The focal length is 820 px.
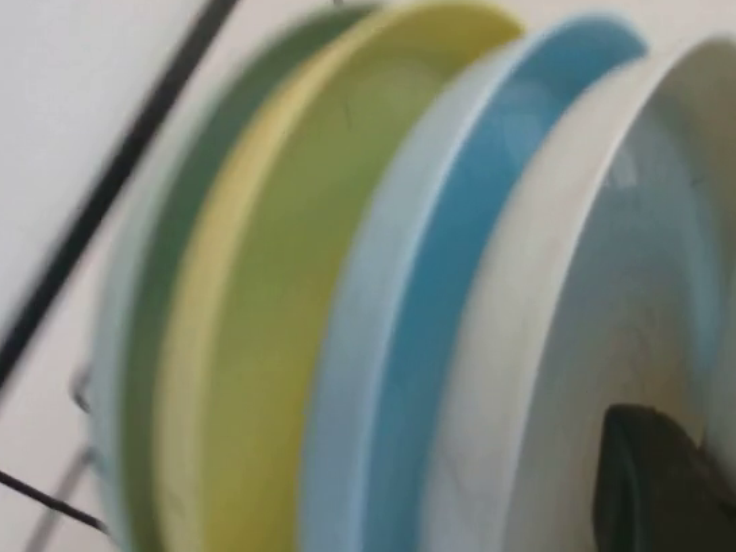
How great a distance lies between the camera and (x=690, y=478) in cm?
8.8

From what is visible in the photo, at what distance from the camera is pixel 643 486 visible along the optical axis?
0.087 meters

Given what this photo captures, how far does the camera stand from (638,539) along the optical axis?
77mm

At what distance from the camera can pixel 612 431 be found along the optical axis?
0.105 metres
